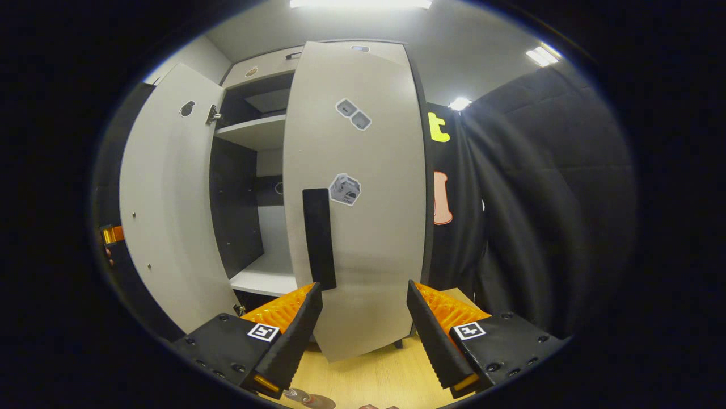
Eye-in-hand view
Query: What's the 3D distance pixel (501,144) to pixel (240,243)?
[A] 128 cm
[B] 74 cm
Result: A
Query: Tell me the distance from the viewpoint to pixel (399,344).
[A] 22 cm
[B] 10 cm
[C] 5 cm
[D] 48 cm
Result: D
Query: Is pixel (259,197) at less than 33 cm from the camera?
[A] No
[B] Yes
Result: A
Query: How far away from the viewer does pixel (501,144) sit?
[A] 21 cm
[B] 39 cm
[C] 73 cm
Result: C
